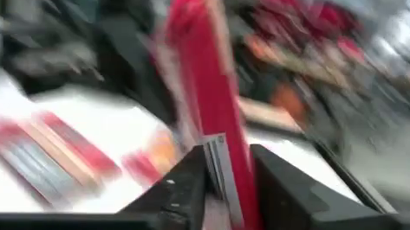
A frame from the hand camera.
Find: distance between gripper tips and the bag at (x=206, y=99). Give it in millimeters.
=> The gap is 33 mm.
